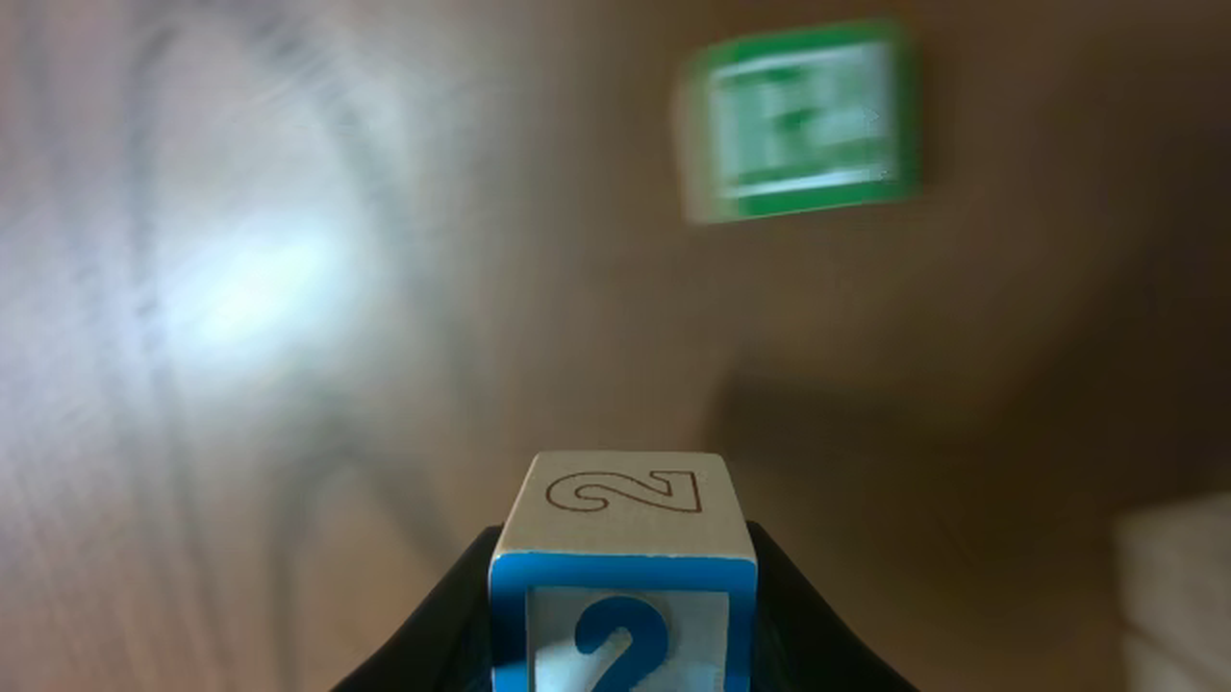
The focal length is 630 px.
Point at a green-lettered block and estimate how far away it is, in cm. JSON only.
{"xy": [797, 102], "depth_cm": 10.6}
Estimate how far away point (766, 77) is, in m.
0.107
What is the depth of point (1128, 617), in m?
0.153
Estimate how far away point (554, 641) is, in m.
0.073
